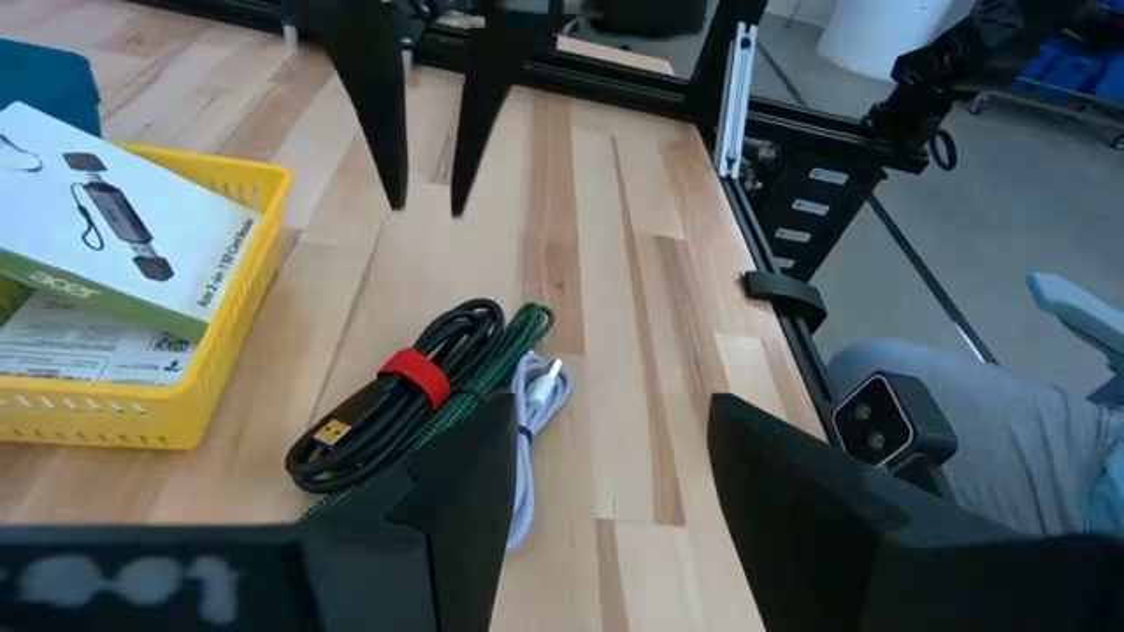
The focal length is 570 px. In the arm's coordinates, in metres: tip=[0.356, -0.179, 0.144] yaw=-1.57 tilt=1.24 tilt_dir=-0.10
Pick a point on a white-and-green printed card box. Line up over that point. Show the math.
White-and-green printed card box: pixel (108, 222)
Spot straight below the gripper: below the image
Offset right in the image ≈ -0.189 m
Offset up in the image ≈ 0.140 m
Image right, in the arm's axes = (cos(yaw), sin(yaw)) = (cos(-1.57), sin(-1.57)) = (0.001, -1.000)
Image up, in the arm's axes = (-sin(yaw), cos(yaw)) = (1.000, 0.001)
Move = offset right · image right + offset up · image up = -0.189 · (0.001, -1.000) + 0.140 · (1.000, 0.001) = (0.140, 0.189) m
Target = tip + move = (0.356, -0.179) + (0.140, 0.189) = (0.496, 0.010) m
Length of the move = √(0.140² + 0.189²) = 0.235 m
Already lined up (within 0.02 m)? 0.235 ≥ 0.02, so no
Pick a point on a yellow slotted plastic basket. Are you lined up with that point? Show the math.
Yellow slotted plastic basket: pixel (230, 308)
Spot straight below the gripper: below the image
Offset right in the image ≈ -0.126 m
Offset up in the image ≈ 0.107 m
Image right, in the arm's axes = (cos(yaw), sin(yaw)) = (cos(-1.57), sin(-1.57)) = (0.001, -1.000)
Image up, in the arm's axes = (-sin(yaw), cos(yaw)) = (1.000, 0.001)
Move = offset right · image right + offset up · image up = -0.126 · (0.001, -1.000) + 0.107 · (1.000, 0.001) = (0.107, 0.126) m
Target = tip + move = (0.356, -0.179) + (0.107, 0.126) = (0.463, -0.053) m
Length of the move = √(0.107² + 0.126²) = 0.165 m
Lined up (within 0.02 m)? 0.165 ≥ 0.02, so no
